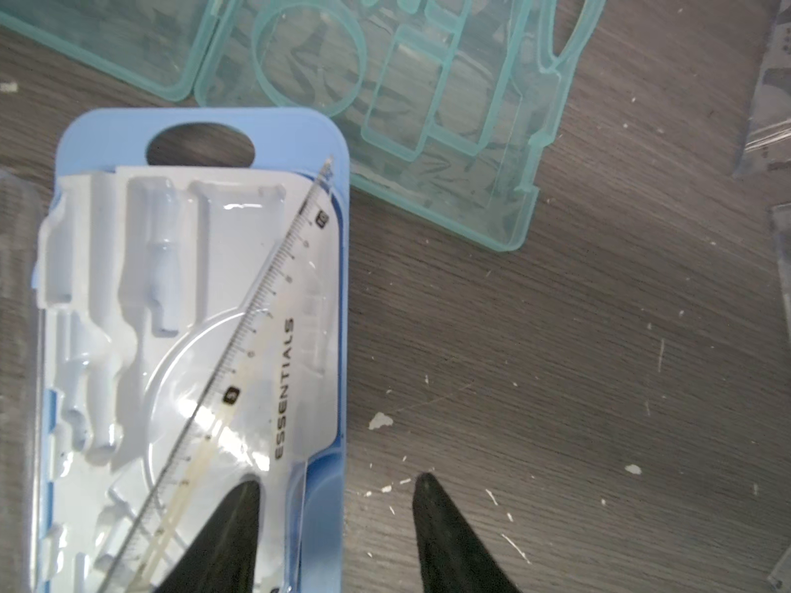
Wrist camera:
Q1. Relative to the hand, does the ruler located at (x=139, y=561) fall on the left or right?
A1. Left.

